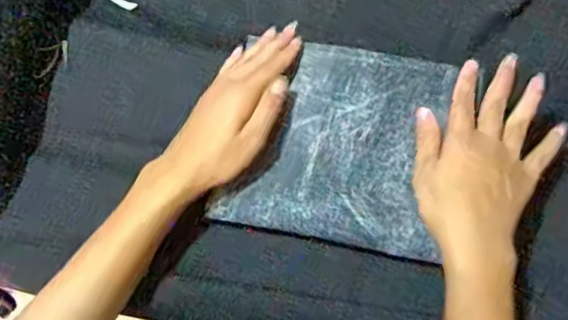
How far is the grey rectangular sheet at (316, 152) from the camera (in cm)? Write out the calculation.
Edge pixels: (206, 212), (439, 255)
Actual size ≈ 19.2 cm
Size in the image = √((439 - 206)² + (255 - 212)²) = 237 px
Focal length ≈ 570 px
Depth = focal length × actual size / size in the image = 570 × 19.2 / 237 = 46.2 cm
